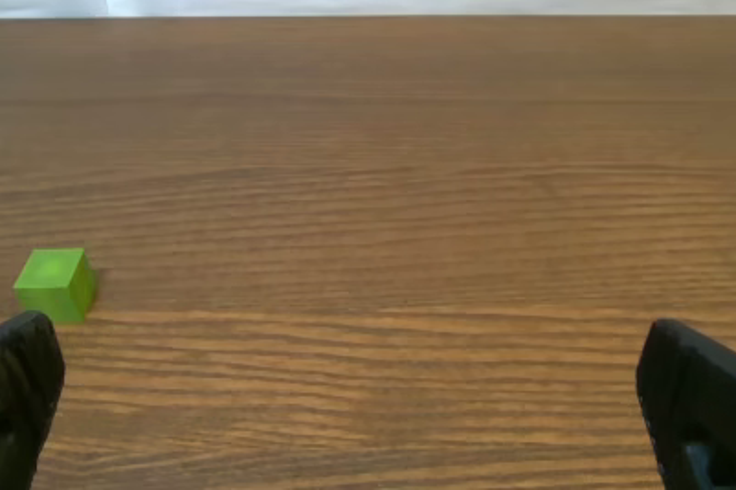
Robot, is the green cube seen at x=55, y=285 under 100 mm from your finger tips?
no
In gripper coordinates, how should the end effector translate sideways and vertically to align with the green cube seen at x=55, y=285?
left: 142 mm, then down: 113 mm
